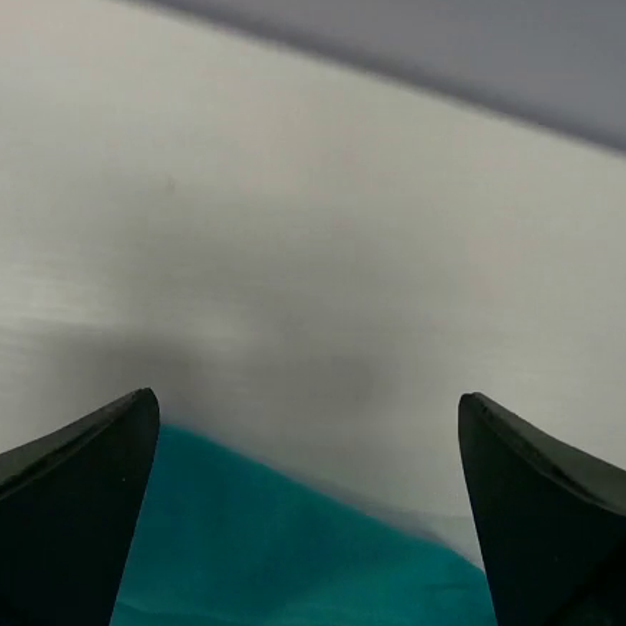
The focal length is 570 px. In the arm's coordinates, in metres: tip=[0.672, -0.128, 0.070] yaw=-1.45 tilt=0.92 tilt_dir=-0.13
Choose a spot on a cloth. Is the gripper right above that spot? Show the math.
Cloth: at (256, 576)
Going straight down, the gripper lands at: (271, 385)
Error right in the picture ≈ -0.006 m
Error up in the picture ≈ -0.067 m
Picture right, in the arm's axes = (cos(yaw), sin(yaw)) = (cos(-1.45), sin(-1.45)) = (0.121, -0.993)
Picture up, in the arm's axes = (-sin(yaw), cos(yaw)) = (0.993, 0.121)
Move = error right · picture right + error up · picture up = -0.006 · (0.121, -0.993) + (-0.067) · (0.993, 0.121) = (-0.067, -0.002) m
New position = tip + move = (0.672, -0.128) + (-0.067, -0.002) = (0.605, -0.130) m
Distance to move = √((-0.067)² + (-0.002)²) = 0.067 m
Lined up (within 0.02 m)? 0.067 ≥ 0.02, so no
